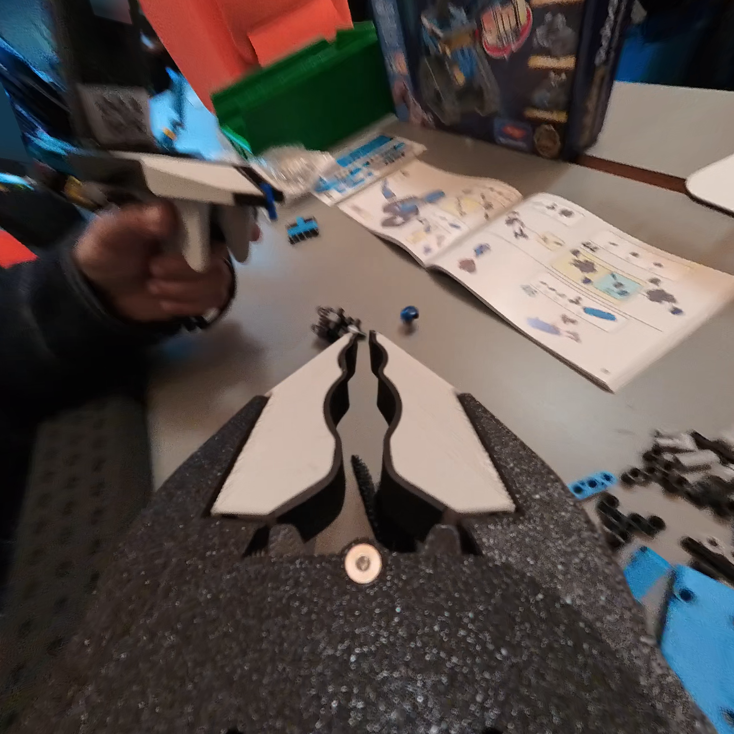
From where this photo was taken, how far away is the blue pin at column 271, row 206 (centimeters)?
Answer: ~15.0 centimeters
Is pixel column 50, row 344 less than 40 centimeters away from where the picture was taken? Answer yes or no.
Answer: Yes
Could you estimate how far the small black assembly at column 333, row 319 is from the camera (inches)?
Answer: ~10.2 inches
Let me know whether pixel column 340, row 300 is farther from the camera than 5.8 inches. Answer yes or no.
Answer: Yes
